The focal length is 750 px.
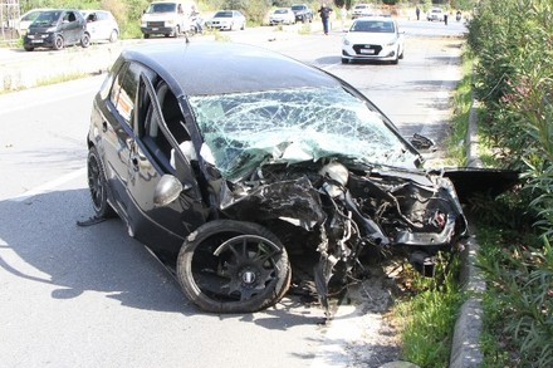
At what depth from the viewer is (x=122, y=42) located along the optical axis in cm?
3293

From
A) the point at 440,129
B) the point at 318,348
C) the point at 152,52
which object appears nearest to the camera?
the point at 318,348

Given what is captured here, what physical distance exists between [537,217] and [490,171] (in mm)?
531

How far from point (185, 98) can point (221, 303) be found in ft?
5.40

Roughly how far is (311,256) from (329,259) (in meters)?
0.61

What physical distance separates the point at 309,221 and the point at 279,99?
1.51 meters

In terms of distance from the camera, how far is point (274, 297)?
5.15m

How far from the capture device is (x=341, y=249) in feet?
16.1

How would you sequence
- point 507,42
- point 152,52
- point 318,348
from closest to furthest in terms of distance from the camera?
point 318,348
point 152,52
point 507,42

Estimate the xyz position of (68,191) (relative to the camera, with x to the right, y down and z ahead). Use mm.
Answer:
(-2284, 82, 8344)

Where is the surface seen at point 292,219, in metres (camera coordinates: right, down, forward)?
(0.11, 0.24, 5.00)

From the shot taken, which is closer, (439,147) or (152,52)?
(152,52)

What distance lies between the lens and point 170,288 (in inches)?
222

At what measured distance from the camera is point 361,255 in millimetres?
5426

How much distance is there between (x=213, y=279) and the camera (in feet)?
18.3

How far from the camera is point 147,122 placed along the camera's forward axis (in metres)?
6.13

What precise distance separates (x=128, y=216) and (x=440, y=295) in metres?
2.49

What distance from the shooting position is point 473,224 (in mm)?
6265

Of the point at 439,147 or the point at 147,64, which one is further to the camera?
the point at 439,147

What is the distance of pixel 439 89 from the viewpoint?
18.2 metres

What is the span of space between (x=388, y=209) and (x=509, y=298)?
192 cm

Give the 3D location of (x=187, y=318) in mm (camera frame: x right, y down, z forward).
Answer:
(-605, 922, 5162)

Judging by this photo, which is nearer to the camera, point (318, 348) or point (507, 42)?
point (318, 348)
